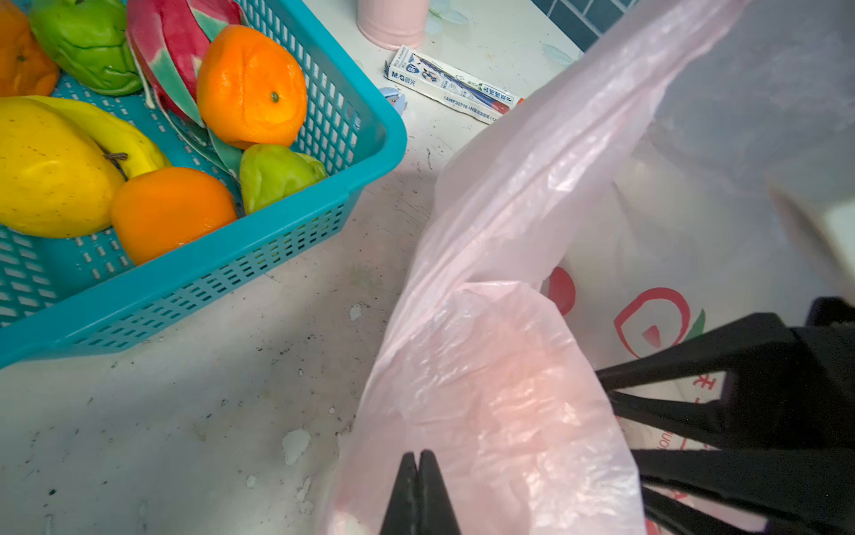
If some code reports x(the green fruit located at (x=277, y=171)) < x(the round yellow fruit located at (x=60, y=183)) for this photo, which way across the image, right or left, does its x-axis run? left
Scanning the image from right to left, would you reach the green fruit located at (x=277, y=171) before or after the gripper? after
Does a tool sliding straight from the round yellow fruit located at (x=60, y=183) to the orange located at (x=250, y=90) move toward the image's right edge? yes
I want a half-size crop that excludes the orange located at (x=250, y=90). Which half do I discard, left or right? left
